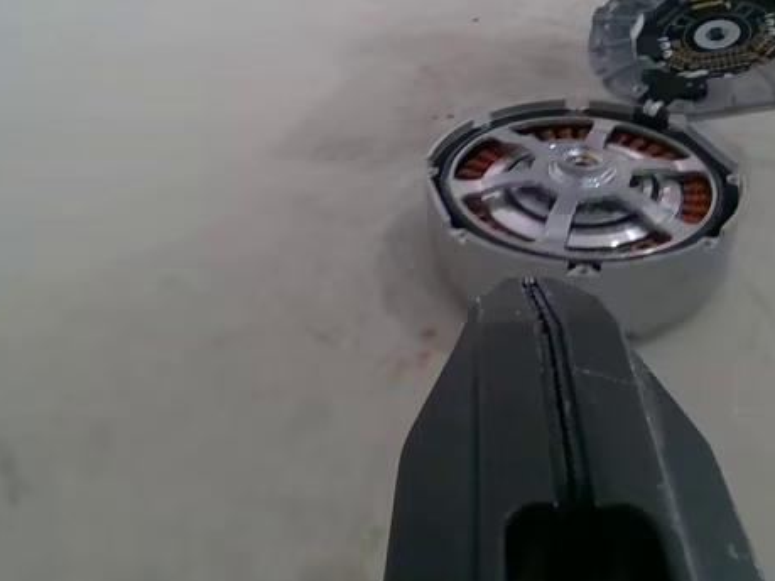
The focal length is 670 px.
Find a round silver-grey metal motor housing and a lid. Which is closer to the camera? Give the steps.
Round silver-grey metal motor housing: pixel (600, 198), depth ≈ 20.0 cm
Lid: pixel (743, 29), depth ≈ 24.9 cm
Compare the depths: 20.0 < 24.9
Closer: round silver-grey metal motor housing
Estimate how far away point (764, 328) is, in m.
0.19
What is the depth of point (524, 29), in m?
0.39
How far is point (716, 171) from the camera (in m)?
0.21
